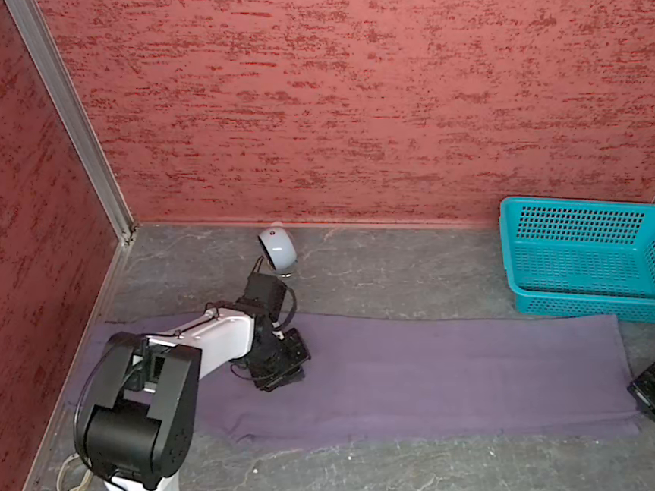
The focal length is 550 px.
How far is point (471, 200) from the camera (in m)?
1.22
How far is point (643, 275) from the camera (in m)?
1.15
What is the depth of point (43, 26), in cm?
91.1
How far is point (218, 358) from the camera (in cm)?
65.7
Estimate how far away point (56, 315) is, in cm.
101.4
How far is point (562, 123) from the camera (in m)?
1.06
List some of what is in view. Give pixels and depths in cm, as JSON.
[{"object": "teal plastic basket", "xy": [621, 261], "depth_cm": 117.9}, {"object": "white egg-shaped timer", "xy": [276, 243], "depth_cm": 109.5}]
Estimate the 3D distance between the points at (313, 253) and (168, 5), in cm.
53.3
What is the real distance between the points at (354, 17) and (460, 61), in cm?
19.9
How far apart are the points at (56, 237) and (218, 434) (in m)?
0.47
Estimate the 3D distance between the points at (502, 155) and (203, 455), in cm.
80.0
